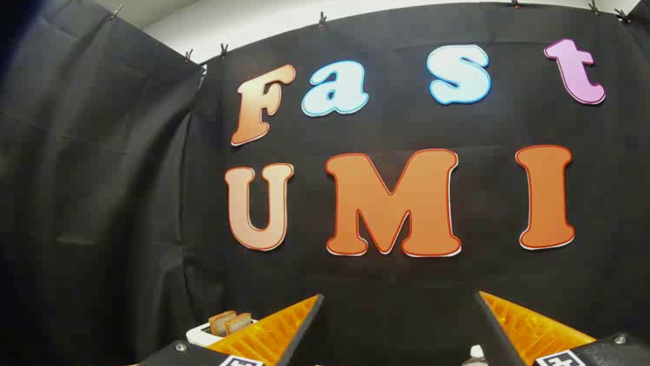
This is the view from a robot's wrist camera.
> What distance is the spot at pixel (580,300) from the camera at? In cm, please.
41.1 cm
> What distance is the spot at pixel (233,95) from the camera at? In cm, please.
100.1 cm
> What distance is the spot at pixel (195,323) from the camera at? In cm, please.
84.1 cm
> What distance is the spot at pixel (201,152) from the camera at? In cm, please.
99.2 cm
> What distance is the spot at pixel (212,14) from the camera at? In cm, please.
123.9 cm
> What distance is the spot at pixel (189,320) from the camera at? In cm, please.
82.7 cm
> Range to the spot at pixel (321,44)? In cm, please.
86.9 cm
